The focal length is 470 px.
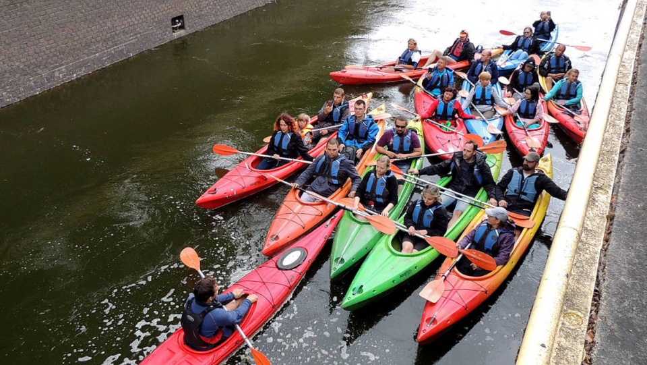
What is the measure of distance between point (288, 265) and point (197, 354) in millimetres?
1617

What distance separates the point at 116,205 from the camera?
7.70m

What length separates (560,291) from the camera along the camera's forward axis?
11.4 feet

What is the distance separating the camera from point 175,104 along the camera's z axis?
37.0 ft

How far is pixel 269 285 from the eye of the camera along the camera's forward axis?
566 centimetres

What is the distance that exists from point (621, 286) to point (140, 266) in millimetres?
5574

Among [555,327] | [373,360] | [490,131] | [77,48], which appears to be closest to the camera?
[555,327]

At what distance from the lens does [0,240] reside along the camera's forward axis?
690 centimetres

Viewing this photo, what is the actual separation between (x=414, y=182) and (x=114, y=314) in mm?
4568

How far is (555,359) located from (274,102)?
932cm

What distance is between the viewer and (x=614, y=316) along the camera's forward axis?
334 cm

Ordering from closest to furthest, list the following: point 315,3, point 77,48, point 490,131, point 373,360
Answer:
1. point 373,360
2. point 490,131
3. point 77,48
4. point 315,3

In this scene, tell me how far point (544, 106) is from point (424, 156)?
11.7 feet

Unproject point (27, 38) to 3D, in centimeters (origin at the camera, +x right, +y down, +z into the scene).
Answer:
(-660, -321, 1047)

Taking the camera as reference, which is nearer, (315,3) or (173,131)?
(173,131)

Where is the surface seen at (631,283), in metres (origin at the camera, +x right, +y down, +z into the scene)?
(2.38, 0.77, 3.62)

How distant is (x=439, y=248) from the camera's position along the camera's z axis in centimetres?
559

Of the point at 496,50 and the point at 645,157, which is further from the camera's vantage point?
the point at 496,50

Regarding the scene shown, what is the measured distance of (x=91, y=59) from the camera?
39.9ft

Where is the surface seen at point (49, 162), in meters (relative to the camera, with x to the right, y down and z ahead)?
(-5.22, -0.39, 8.93)

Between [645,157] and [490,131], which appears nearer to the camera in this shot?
[645,157]

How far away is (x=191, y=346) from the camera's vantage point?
187 inches

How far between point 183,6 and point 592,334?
1473cm
